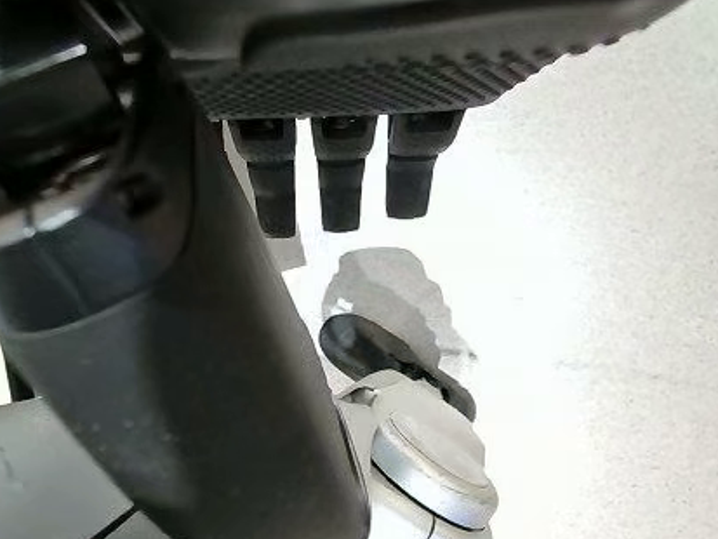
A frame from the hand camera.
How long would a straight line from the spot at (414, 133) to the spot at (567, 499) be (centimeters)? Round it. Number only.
58

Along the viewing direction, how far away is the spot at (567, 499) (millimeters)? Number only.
602

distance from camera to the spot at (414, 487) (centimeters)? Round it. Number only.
26

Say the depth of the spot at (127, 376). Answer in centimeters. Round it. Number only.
6

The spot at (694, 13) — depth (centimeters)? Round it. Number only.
63

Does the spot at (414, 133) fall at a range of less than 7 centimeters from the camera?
No

